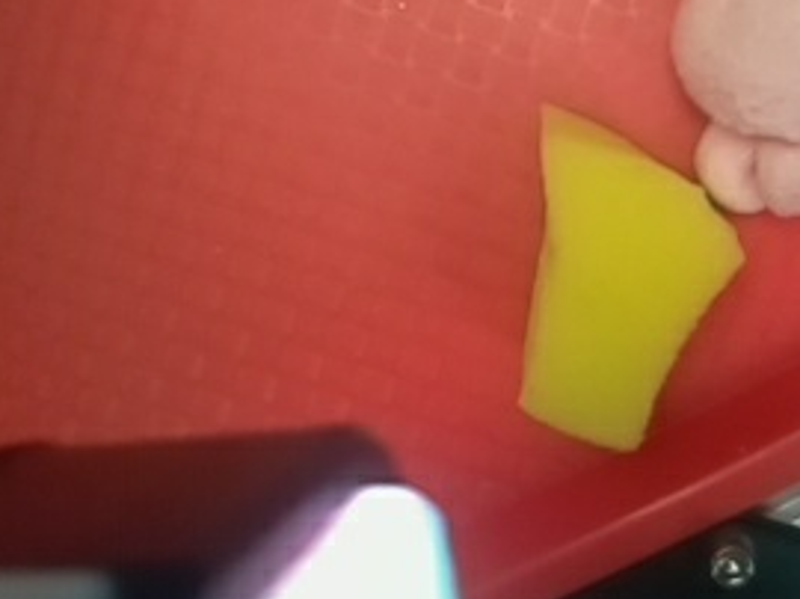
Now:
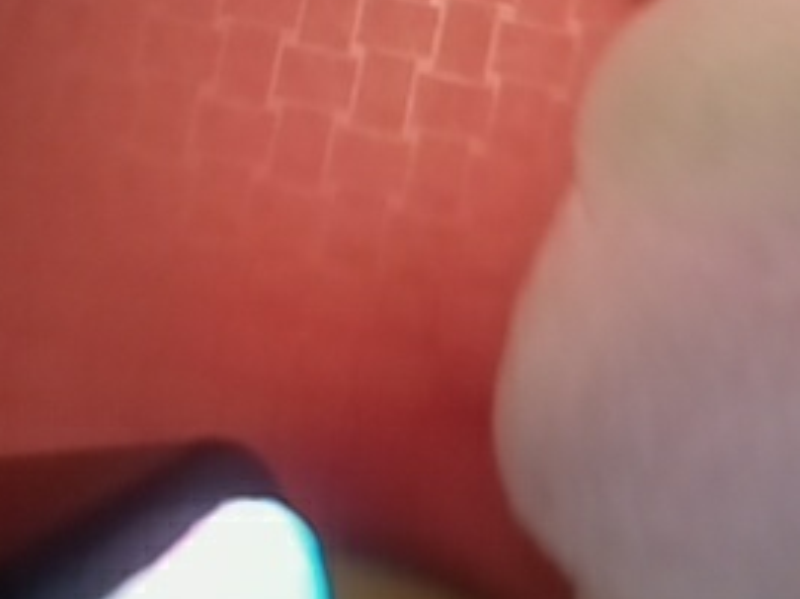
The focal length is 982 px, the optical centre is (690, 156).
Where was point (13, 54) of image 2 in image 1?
out of view
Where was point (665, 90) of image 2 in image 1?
out of view
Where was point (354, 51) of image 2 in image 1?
out of view
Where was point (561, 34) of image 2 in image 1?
out of view
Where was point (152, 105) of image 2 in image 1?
out of view
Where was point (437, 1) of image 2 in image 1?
out of view
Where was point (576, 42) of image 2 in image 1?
out of view
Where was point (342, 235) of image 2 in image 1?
out of view
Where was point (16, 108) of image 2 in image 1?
out of view
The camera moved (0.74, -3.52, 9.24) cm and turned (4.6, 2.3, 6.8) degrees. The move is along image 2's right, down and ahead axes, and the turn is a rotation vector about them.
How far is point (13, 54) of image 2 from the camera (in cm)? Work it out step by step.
Match in image 1: out of view, so can't triangulate
Depth by eye: about 11.2 cm
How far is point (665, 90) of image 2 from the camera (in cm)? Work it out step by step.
Match in image 1: out of view, so can't triangulate
Depth by eye: about 9.0 cm
